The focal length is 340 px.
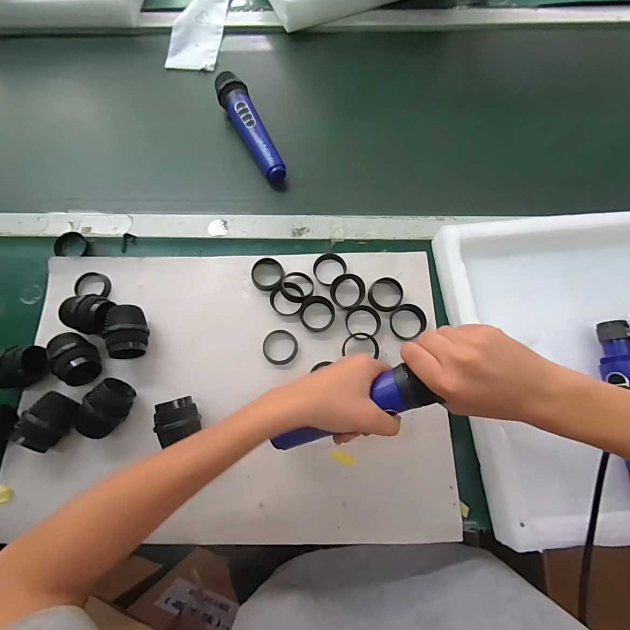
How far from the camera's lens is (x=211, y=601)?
76.7 centimetres

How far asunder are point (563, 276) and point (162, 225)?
1.757 feet

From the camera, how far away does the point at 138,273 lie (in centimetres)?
46.3

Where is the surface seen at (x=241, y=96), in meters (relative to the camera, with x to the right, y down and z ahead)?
(-0.114, -0.342, 0.535)

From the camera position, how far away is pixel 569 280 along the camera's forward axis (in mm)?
420

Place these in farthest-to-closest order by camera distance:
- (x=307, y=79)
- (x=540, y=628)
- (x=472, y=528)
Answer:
(x=307, y=79) > (x=472, y=528) > (x=540, y=628)

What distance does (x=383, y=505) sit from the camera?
0.369 m

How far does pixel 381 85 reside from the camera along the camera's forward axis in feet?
1.956

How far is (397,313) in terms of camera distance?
0.438 meters

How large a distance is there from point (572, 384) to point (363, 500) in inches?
9.28

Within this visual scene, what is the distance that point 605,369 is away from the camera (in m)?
0.378

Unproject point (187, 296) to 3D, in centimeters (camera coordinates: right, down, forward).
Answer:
(-16.8, -2.5, 45.1)

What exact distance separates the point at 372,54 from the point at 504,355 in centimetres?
62.6

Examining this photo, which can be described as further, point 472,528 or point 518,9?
point 518,9

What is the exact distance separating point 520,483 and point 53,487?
50.0 centimetres

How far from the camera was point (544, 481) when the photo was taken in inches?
13.43

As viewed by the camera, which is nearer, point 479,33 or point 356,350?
point 356,350

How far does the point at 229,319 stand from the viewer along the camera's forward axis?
1.439 ft

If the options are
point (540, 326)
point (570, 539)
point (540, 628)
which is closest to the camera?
point (540, 628)

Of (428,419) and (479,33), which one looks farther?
(479,33)

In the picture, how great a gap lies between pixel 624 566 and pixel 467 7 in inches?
37.33

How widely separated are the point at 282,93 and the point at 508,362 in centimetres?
57.8

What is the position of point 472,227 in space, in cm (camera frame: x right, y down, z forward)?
(19.8, -10.9, 42.9)
